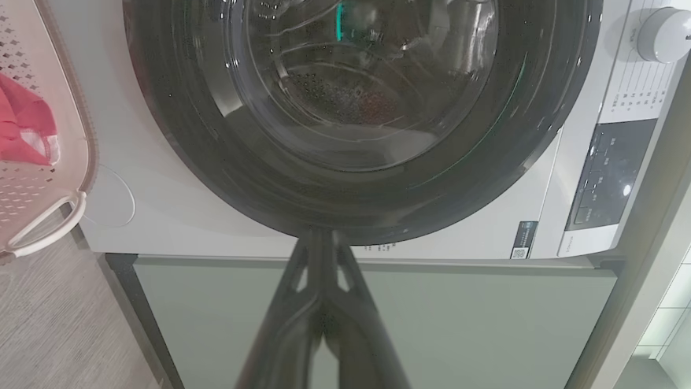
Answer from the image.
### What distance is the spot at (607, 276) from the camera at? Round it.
About 61 centimeters.

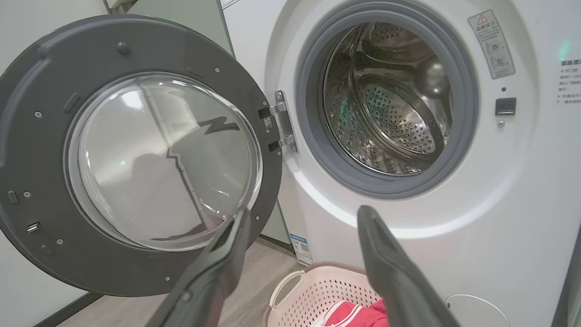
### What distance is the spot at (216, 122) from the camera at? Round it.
About 53 centimeters.

